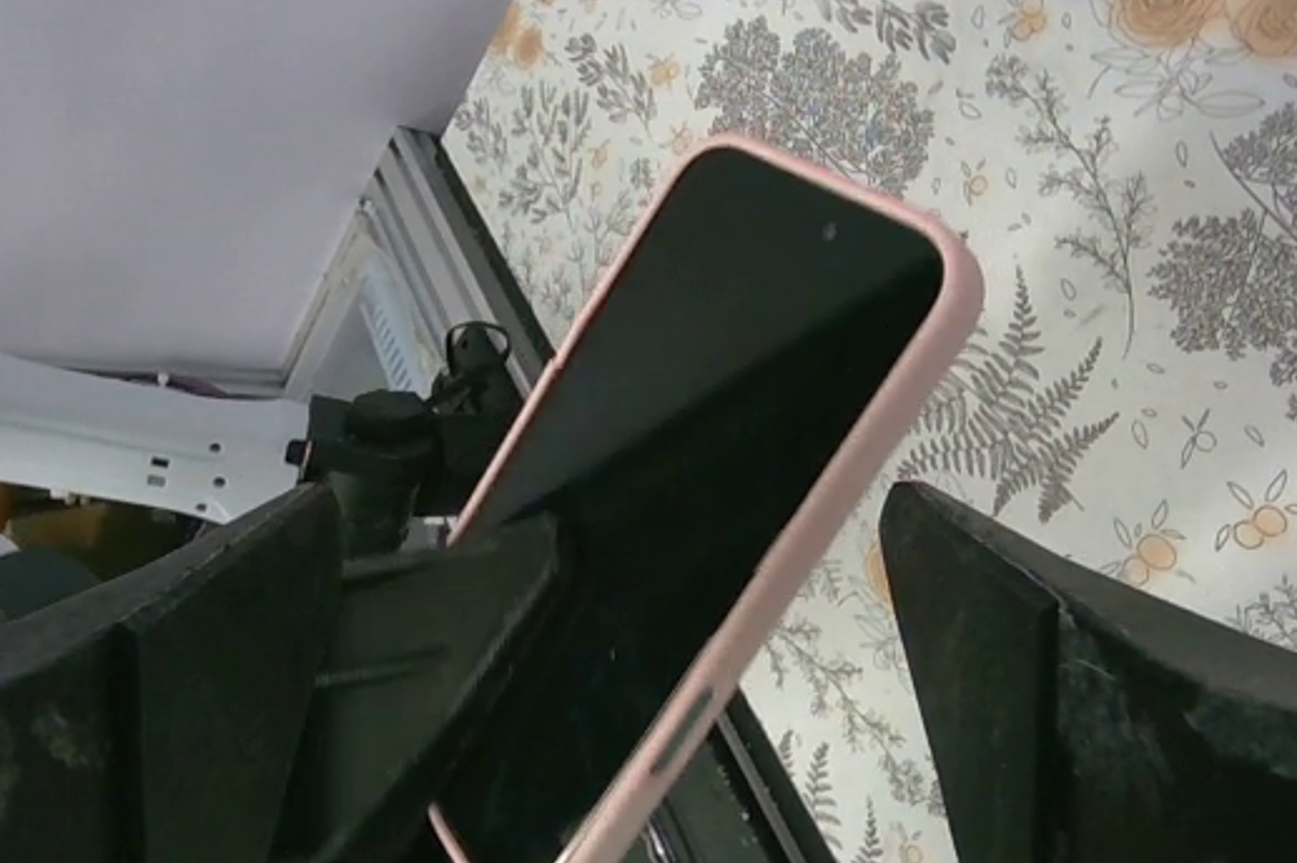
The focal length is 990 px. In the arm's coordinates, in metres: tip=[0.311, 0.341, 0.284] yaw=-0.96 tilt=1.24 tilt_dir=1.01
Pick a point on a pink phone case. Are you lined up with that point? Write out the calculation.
Pink phone case: at (939, 332)
Going straight down, the gripper lands at: (745, 514)
Gap right in the image ≈ 0.033 m
Gap up in the image ≈ 0.027 m
Image right, in the arm's axes = (cos(yaw), sin(yaw)) = (cos(-0.96), sin(-0.96)) = (0.574, -0.819)
Image up, in the arm's axes = (-sin(yaw), cos(yaw)) = (0.819, 0.574)
Move = gap right × image right + gap up × image up = 0.033 × (0.574, -0.819) + 0.027 × (0.819, 0.574) = (0.041, -0.012) m
Goal = tip + move = (0.311, 0.341) + (0.041, -0.012) = (0.352, 0.329) m
Distance to move = √(0.041² + (-0.012)²) = 0.043 m
Lined up (within 0.02 m)? 0.043 ≥ 0.02, so no
